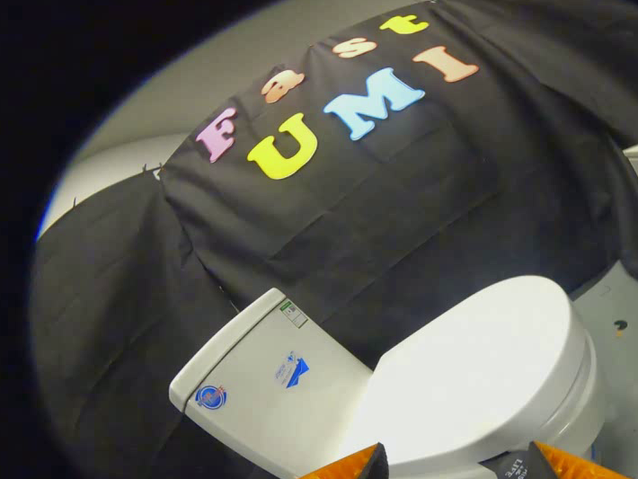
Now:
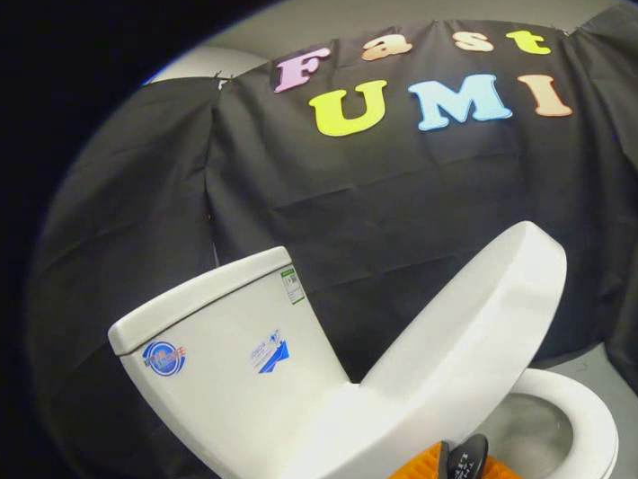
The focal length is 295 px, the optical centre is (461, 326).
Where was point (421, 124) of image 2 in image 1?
[352, 135]
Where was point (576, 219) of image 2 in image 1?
[536, 157]
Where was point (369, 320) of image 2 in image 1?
[390, 316]
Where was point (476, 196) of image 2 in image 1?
[432, 175]
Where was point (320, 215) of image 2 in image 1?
[310, 245]
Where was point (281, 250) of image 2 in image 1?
[274, 290]
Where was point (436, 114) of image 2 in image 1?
[360, 121]
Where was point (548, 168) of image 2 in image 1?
[483, 124]
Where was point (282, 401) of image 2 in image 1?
[316, 404]
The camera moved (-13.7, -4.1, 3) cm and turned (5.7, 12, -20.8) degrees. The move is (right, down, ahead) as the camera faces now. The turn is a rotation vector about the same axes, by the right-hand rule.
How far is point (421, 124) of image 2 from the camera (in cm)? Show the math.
Match in image 1: (352, 135)
Lens distortion: too large to triangulate
Estimated depth ≈ 80.5 cm
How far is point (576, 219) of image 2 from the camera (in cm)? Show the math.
Match in image 1: (536, 157)
Lens distortion: too large to triangulate
Estimated depth ≈ 97.0 cm
